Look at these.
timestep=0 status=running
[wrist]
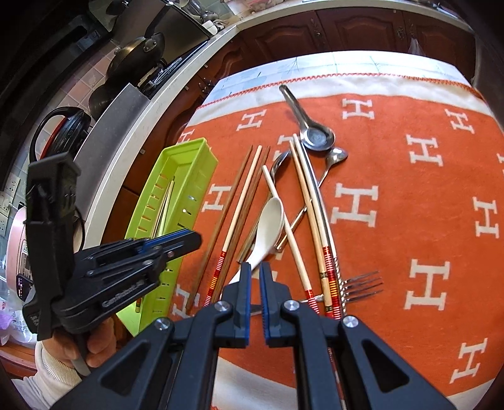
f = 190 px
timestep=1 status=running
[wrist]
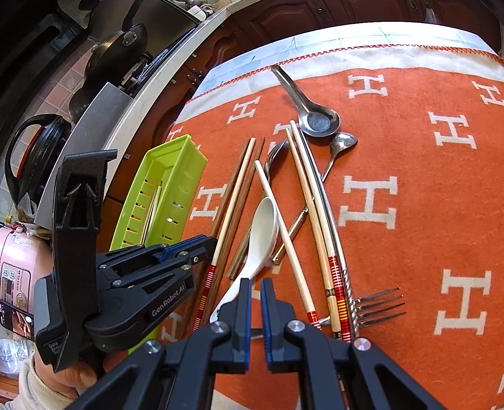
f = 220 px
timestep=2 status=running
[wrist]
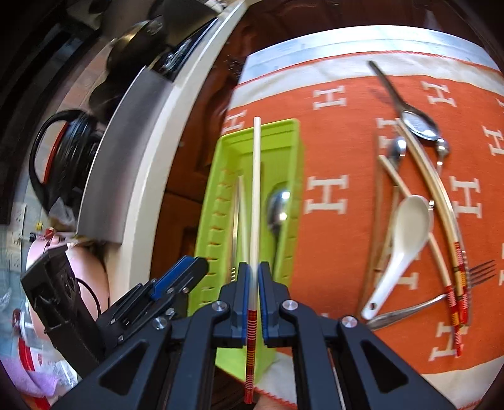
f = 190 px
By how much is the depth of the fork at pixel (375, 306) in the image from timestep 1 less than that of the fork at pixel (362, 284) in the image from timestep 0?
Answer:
1.0 inches
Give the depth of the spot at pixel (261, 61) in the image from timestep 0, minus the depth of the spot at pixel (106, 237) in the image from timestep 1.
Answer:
13.5 inches
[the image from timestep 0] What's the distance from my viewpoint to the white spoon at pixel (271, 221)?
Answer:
7.6 inches
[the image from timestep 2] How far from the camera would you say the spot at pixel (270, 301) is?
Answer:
3.3 inches
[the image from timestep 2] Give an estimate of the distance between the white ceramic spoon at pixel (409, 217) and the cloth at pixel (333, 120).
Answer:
6.0 inches
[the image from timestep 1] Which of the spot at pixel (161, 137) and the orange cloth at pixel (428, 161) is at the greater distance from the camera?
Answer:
The spot at pixel (161, 137)
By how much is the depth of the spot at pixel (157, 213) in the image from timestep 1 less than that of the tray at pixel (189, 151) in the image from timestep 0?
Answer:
3.1 inches
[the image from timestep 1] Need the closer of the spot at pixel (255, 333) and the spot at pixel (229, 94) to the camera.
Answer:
The spot at pixel (255, 333)
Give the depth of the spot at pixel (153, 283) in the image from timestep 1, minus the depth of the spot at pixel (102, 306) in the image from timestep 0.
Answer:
1.6 inches
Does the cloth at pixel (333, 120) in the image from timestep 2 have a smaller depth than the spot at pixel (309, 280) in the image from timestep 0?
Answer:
No
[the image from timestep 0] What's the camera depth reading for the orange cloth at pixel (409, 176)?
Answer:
5.8 inches
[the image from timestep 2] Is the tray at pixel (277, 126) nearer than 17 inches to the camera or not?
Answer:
Yes
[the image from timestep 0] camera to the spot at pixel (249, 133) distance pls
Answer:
11.2 inches
